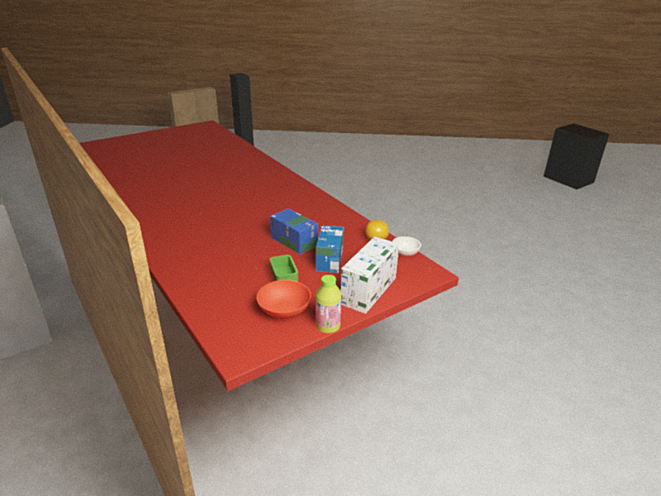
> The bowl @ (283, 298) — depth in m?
1.23 metres
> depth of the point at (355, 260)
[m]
1.20 metres
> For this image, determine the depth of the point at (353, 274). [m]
1.16 metres
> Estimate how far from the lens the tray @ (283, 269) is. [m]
1.35 metres
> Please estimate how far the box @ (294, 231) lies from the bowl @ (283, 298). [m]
0.23 metres
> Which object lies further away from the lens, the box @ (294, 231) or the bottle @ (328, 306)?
the box
